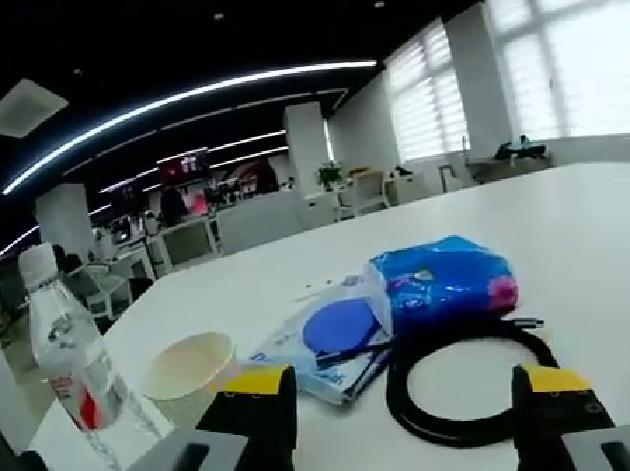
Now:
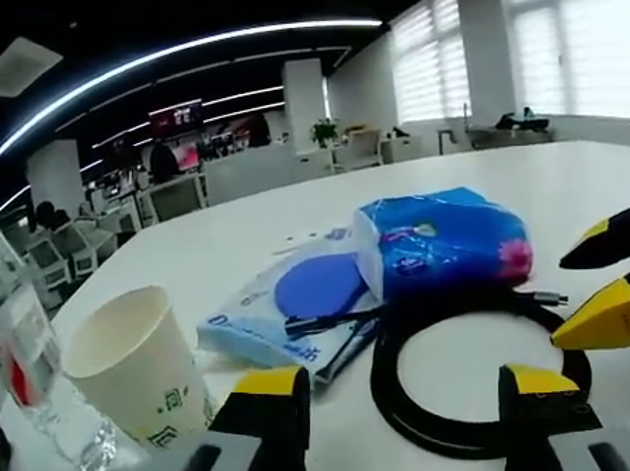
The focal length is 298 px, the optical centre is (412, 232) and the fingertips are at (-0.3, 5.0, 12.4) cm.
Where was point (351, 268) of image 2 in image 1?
[365, 310]
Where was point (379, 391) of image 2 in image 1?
[394, 404]
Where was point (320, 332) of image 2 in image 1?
[344, 363]
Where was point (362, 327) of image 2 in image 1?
[378, 356]
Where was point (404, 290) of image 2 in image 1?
[409, 326]
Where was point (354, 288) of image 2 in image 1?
[369, 326]
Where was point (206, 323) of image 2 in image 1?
[249, 360]
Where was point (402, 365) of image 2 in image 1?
[411, 383]
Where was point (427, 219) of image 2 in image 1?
[425, 266]
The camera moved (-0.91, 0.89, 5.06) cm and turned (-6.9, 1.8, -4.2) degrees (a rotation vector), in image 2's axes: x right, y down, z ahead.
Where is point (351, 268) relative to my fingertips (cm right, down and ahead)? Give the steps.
Match in image 1: (365, 310)
Lens distortion: small
With the camera's turn undone = (365, 310) rotated by (6.9, -1.8, 4.2) degrees = (352, 269)
Parallax in x = 352 - 351 = 1 px, too small to triangulate
Estimated depth ~ 26.9 cm
Right of the camera = (x - centre x) * depth / focal length = (351 - 412) * 26.9 / 298 = -5.5 cm
Down from the camera = (y - centre y) * depth / focal length = (268 - 232) * 26.9 / 298 = 3.2 cm
Offset = (right, down, depth) - fingertips = (-5.5, 3.2, 26.9) - (-0.3, 5.0, 12.4) = (-5.2, -1.8, 14.5) cm
Between the fingers? no
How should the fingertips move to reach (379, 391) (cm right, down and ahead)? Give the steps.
Match in image 1: (394, 404)
Lens distortion: too large to triangulate
Estimated depth ~ 14.0 cm
Right of the camera ~ -1.7 cm
Down from the camera ~ 8.4 cm
Offset = (right, down, depth) - fingertips = (-1.7, 8.4, 14.0) - (-0.3, 5.0, 12.4) = (-1.4, 3.4, 1.6) cm
Between the fingers? no
